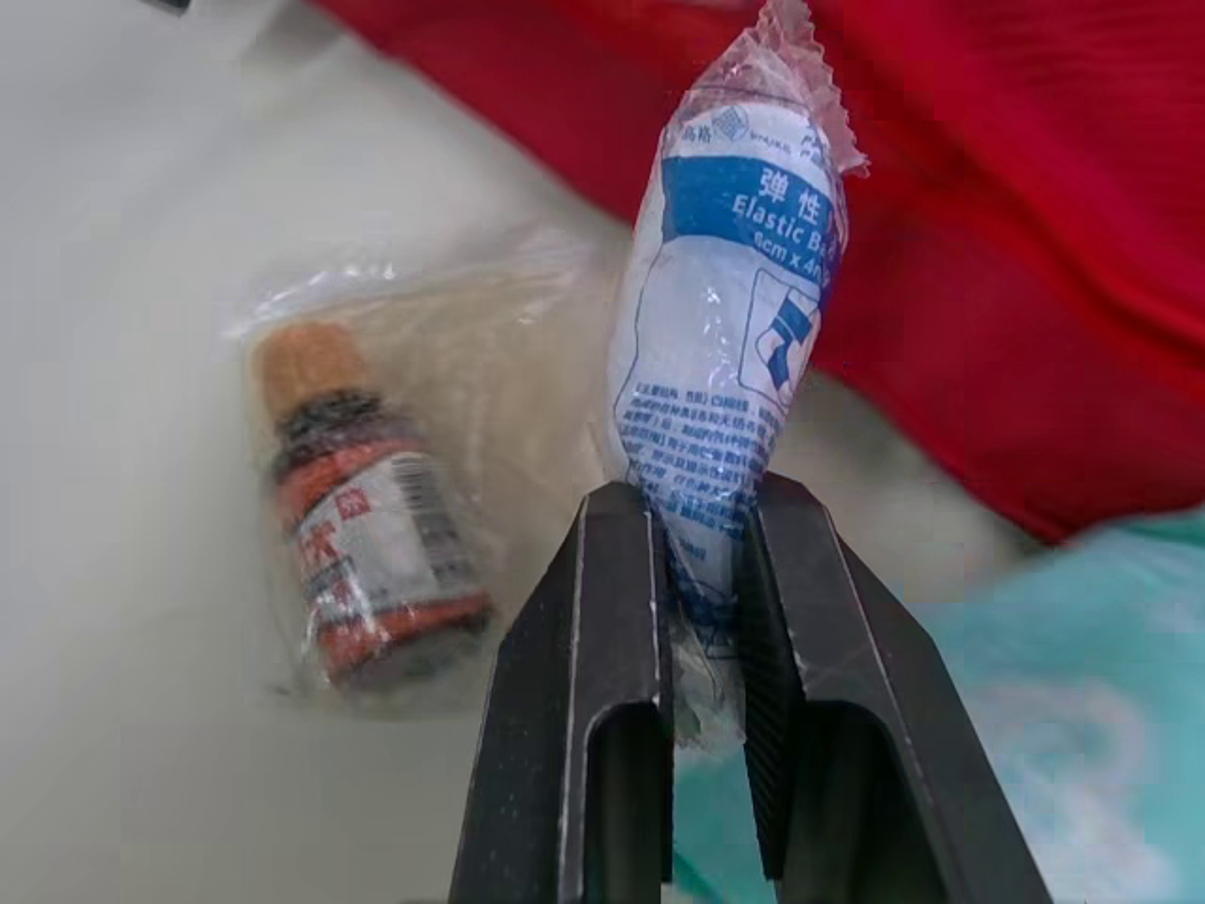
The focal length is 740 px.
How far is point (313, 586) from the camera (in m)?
0.121
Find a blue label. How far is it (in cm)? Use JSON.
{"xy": [750, 202], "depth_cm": 8.1}
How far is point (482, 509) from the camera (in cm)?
12.7
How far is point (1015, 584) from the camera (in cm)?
10.9
